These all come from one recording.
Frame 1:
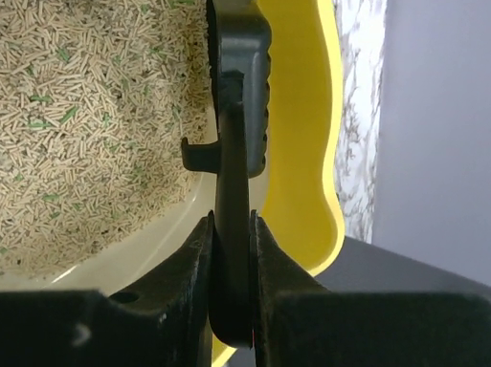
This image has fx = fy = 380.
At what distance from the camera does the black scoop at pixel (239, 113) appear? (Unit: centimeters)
Approximately 17.6 cm

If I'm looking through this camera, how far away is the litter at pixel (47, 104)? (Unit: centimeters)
Approximately 21.3 cm

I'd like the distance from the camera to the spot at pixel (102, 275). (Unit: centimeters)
Approximately 29.9 cm

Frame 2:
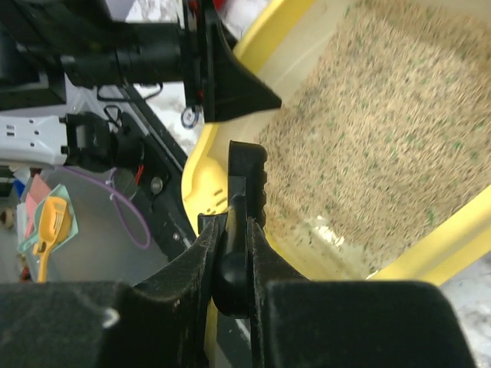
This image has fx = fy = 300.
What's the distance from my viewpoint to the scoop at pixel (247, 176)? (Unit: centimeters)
Approximately 20.5 cm

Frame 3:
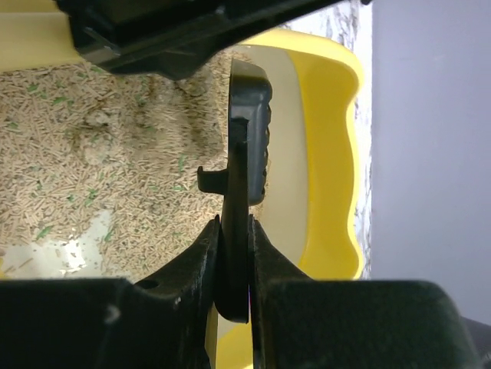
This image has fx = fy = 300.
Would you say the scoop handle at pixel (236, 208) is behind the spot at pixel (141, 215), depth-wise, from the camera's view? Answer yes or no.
No

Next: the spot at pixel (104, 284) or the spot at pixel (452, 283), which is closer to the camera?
The spot at pixel (104, 284)

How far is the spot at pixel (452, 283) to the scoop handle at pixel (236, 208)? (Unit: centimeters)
Approximately 71.7 cm

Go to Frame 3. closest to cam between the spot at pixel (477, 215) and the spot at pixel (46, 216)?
The spot at pixel (46, 216)

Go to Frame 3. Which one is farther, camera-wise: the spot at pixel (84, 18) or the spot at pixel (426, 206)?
The spot at pixel (426, 206)

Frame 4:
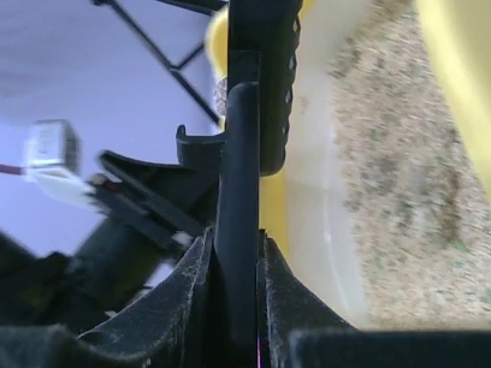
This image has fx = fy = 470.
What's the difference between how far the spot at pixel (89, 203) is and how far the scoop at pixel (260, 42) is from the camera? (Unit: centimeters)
Approximately 18.2 cm

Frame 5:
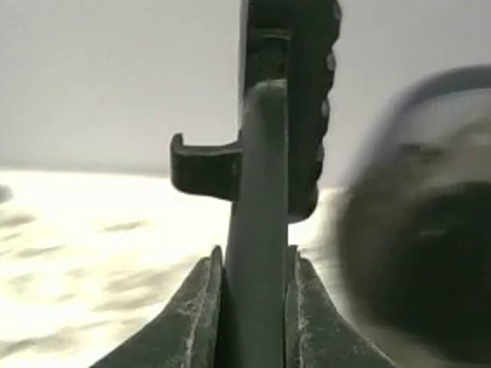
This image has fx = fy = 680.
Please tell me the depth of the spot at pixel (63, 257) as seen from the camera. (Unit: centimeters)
Approximately 75.4 cm

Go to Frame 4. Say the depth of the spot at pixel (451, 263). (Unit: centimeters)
Approximately 32.0 cm

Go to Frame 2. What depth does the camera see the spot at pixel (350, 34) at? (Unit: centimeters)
Approximately 34.0 cm

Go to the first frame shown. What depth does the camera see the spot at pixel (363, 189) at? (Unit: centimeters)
Approximately 66.7 cm

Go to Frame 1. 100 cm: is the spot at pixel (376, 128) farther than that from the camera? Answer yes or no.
No

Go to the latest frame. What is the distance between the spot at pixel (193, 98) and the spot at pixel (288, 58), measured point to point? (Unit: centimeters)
Approximately 59.1 cm

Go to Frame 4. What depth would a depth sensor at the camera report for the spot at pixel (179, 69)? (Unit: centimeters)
Approximately 70.2 cm

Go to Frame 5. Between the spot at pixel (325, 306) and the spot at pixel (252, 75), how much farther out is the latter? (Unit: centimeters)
Approximately 7.5 cm

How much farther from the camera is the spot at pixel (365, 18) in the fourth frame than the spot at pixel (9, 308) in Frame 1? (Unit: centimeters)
35.6 cm

